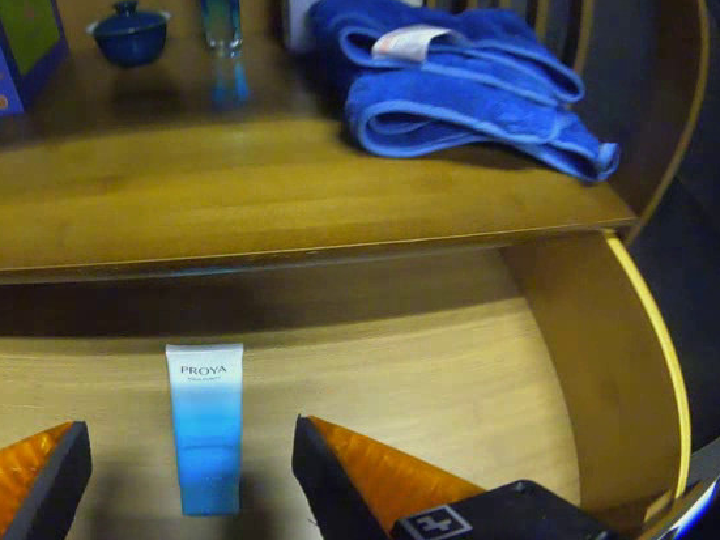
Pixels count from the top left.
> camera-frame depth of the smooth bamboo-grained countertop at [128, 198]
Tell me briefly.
Estimated at 17.8 centimetres.
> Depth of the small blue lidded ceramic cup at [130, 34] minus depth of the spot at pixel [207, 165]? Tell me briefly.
By about 4.9 centimetres.
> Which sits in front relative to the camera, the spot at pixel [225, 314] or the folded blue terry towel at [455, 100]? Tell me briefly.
Closer: the folded blue terry towel at [455, 100]
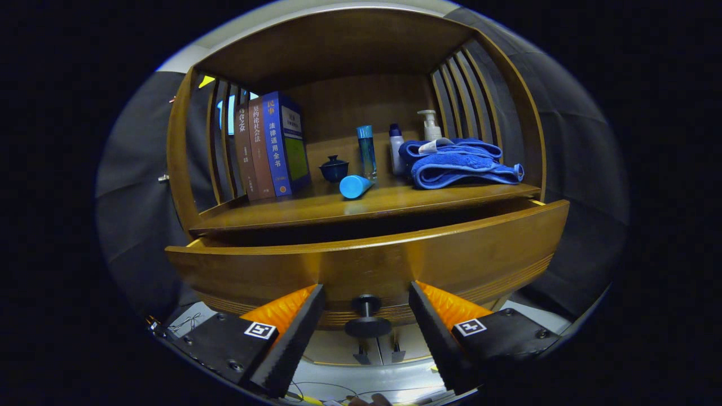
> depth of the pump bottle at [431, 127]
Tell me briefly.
Estimated at 39.3 centimetres.
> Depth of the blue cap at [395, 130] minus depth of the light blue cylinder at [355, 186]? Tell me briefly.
By about 15.6 centimetres.
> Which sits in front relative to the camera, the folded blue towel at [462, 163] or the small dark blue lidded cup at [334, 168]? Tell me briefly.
Closer: the folded blue towel
